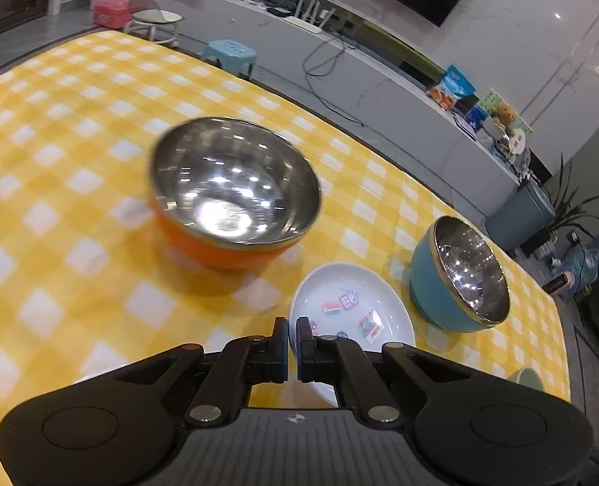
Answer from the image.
How far from the blue steel-lined bowl near (457, 273) is the light blue stool near (228, 50) in cm?
Answer:
approximately 124.3 cm
Distance of the orange steel-lined bowl near (234, 197) from the lens in cm?
Answer:
approximately 21.8 cm
please estimate depth for the yellow checked tablecloth near (71, 226)
[cm]
Answer:
approximately 18.6 cm
From where this photo was taken, how far away is the small white plate near (350, 307) in cm?
Answer:
approximately 18.5 cm
From this vantage point, how far off is the long grey bench near (376, 63) in cm?
Answer:
approximately 129.6 cm
